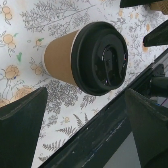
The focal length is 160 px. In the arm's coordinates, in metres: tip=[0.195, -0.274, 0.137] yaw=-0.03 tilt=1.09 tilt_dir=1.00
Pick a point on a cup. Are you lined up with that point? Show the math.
Cup: pixel (62, 59)
Going straight down, the gripper lands at: (31, 84)
Error right in the picture ≈ 0.005 m
Error up in the picture ≈ 0.033 m
Picture right, in the arm's axes = (cos(yaw), sin(yaw)) = (cos(-0.03), sin(-0.03)) = (1.000, -0.030)
Picture up, in the arm's axes = (-sin(yaw), cos(yaw)) = (0.030, 1.000)
Move = error right * picture right + error up * picture up = 0.005 * (1.000, -0.030) + 0.033 * (0.030, 1.000) = (0.006, 0.033) m
Target = tip + move = (0.195, -0.274) + (0.006, 0.033) = (0.201, -0.241) m
Length of the move = sqrt(0.006^2 + 0.033^2) = 0.034 m
Lined up (within 0.02 m)? 0.034 >= 0.02, so no
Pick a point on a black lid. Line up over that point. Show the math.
Black lid: pixel (102, 58)
Going straight down, the gripper lands at: (31, 84)
Error right in the picture ≈ 0.029 m
Error up in the picture ≈ 0.034 m
Picture right, in the arm's axes = (cos(yaw), sin(yaw)) = (cos(-0.03), sin(-0.03)) = (1.000, -0.030)
Picture up, in the arm's axes = (-sin(yaw), cos(yaw)) = (0.030, 1.000)
Move = error right * picture right + error up * picture up = 0.029 * (1.000, -0.030) + 0.034 * (0.030, 1.000) = (0.030, 0.033) m
Target = tip + move = (0.195, -0.274) + (0.030, 0.033) = (0.225, -0.241) m
Length of the move = sqrt(0.030^2 + 0.033^2) = 0.045 m
Already lined up (within 0.02 m)? 0.045 >= 0.02, so no
